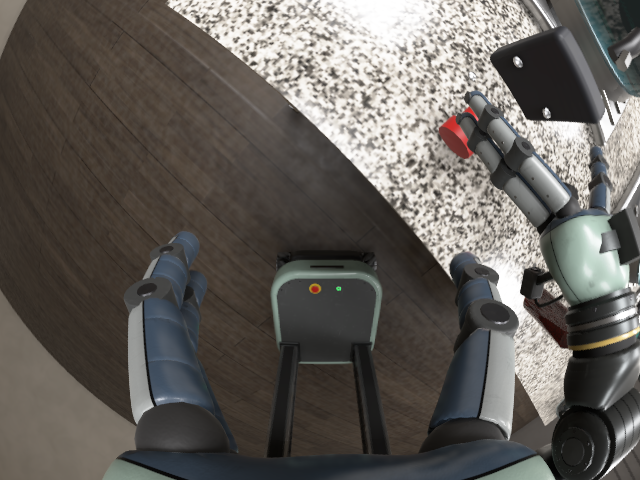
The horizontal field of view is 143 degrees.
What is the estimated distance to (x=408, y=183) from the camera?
293mm

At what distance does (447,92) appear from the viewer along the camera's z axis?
24.9cm

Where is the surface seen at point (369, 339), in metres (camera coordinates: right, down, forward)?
(0.238, 0.478, 1.157)

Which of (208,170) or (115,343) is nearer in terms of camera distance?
(208,170)

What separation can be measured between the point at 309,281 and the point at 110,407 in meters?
3.799

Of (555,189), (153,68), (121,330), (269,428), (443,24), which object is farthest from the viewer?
(121,330)

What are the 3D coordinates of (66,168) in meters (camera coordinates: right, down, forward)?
(-1.677, -0.473, 1.059)

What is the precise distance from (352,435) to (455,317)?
1.642 metres

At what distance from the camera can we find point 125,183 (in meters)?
1.122

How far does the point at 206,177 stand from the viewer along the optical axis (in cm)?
112.7

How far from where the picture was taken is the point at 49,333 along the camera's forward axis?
1702mm

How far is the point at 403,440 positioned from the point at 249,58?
10.618 ft

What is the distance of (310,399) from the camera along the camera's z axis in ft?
5.726

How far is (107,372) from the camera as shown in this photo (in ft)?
5.953

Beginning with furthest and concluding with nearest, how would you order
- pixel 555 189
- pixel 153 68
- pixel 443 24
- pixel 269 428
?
pixel 153 68
pixel 269 428
pixel 443 24
pixel 555 189

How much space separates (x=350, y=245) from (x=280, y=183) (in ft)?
1.477

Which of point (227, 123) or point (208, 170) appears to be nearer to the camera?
point (227, 123)

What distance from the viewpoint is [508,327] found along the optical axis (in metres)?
0.065

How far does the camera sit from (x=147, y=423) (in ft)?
0.097

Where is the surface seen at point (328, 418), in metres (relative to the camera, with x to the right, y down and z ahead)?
(0.074, 1.556, 1.869)

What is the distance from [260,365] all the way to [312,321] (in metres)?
0.786

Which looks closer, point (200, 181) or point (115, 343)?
point (200, 181)

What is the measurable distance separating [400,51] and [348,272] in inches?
34.12
